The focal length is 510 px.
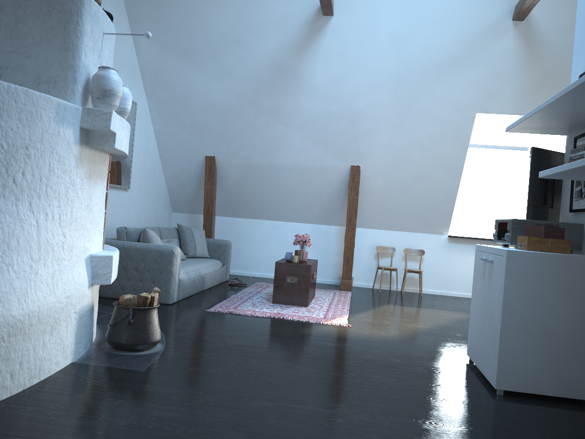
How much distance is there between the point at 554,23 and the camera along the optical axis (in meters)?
5.79

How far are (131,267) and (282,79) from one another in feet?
10.4

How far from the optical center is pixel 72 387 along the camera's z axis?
8.97ft

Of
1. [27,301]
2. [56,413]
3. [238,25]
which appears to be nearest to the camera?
[56,413]

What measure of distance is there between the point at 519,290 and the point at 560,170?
0.81 metres

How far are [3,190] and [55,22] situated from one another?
1189mm

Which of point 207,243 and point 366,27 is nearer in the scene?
point 366,27

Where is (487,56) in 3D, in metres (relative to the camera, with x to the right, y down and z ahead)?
(2.36, -1.97, 6.16)

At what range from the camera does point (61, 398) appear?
8.40ft

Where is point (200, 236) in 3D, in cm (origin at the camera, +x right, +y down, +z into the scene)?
(-133, 25, 728)

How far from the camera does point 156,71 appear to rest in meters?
6.97

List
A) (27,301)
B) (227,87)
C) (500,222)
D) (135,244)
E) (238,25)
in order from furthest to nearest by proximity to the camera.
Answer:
(227,87), (238,25), (135,244), (500,222), (27,301)

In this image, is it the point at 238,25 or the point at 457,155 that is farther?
the point at 457,155

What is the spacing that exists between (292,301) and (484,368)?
9.00ft

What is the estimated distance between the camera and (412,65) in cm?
636

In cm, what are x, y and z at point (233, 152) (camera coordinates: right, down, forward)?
(-88, -100, 765)

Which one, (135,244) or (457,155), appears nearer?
(135,244)

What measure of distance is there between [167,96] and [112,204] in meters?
1.77

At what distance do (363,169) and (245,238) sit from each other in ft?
7.63

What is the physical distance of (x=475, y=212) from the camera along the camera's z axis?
23607 millimetres

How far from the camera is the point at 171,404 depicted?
260 centimetres

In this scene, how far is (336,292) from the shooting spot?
23.8ft

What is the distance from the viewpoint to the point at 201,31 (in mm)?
6510
